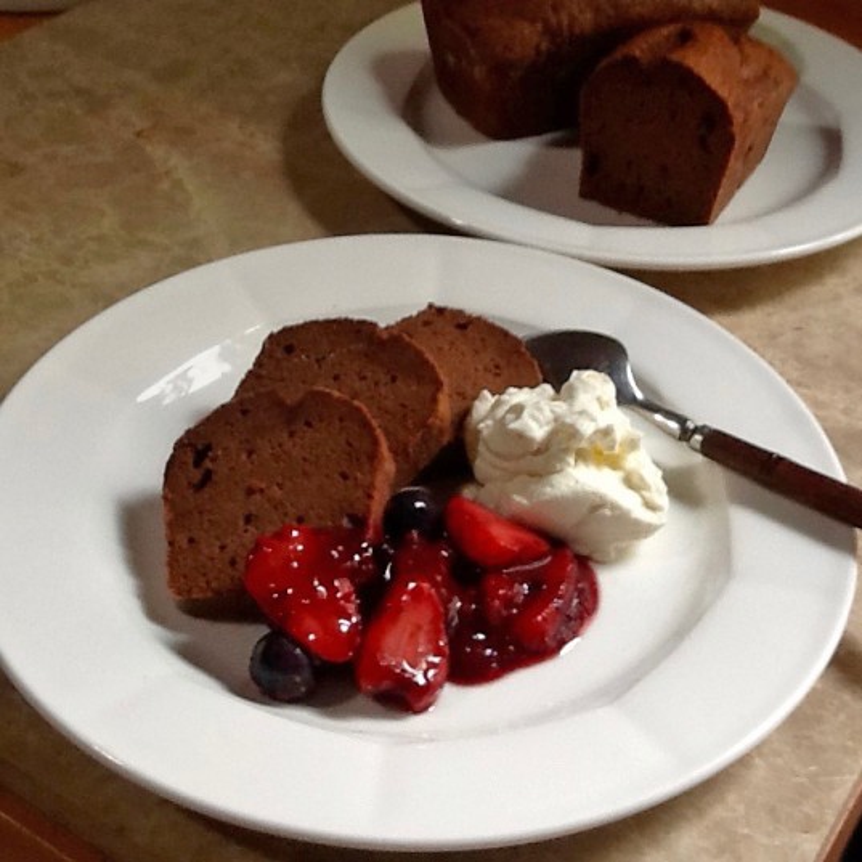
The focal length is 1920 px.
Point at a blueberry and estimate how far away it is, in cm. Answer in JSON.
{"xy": [281, 668], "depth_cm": 52.5}
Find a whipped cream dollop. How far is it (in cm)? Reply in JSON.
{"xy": [567, 464], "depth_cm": 57.6}
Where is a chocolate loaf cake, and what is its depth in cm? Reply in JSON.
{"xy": [265, 483], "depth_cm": 58.2}
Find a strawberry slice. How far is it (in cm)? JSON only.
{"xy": [405, 647], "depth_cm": 52.8}
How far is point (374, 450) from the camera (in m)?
0.583
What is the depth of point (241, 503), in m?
0.580
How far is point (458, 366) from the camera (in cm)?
63.3
